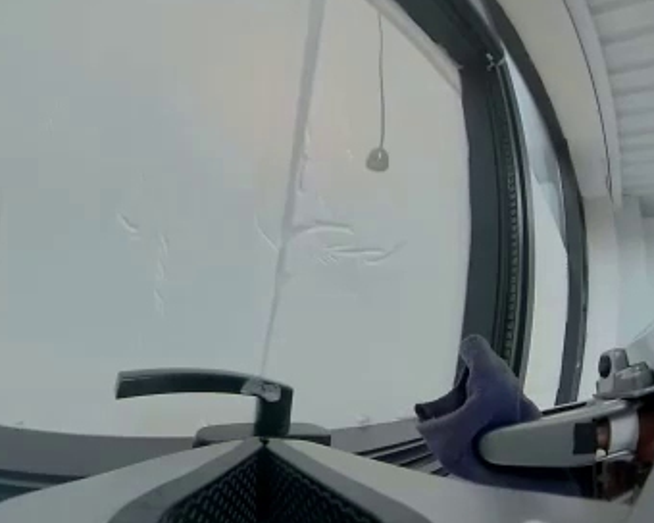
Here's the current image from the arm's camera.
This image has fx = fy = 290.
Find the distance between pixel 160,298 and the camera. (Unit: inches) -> about 7.3 inches
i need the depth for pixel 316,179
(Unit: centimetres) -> about 29.8 centimetres
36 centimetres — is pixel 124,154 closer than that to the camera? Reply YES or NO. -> YES
